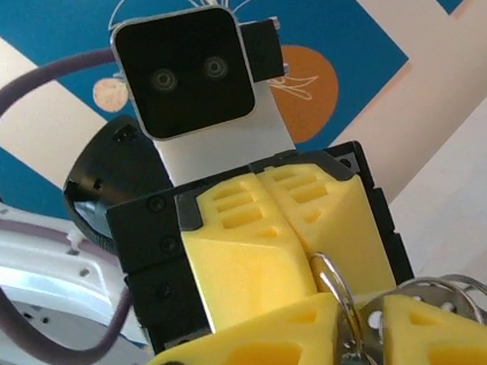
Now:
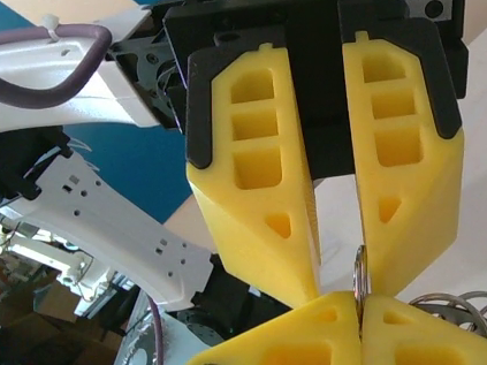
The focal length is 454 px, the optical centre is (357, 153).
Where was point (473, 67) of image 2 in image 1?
[437, 177]
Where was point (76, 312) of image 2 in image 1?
out of view
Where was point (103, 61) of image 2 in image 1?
moved
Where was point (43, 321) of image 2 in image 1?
out of view
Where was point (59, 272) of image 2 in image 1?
out of view
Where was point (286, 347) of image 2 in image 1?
on the gripper
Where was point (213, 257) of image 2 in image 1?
out of view
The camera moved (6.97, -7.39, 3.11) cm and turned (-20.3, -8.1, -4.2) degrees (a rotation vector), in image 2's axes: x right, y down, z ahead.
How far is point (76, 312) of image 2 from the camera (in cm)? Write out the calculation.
Match in image 1: out of view, so can't triangulate
Estimated depth ≈ 129.7 cm
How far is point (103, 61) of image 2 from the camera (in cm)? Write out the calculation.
Match in image 1: it moved, so can't triangulate
Estimated depth ≈ 24.2 cm
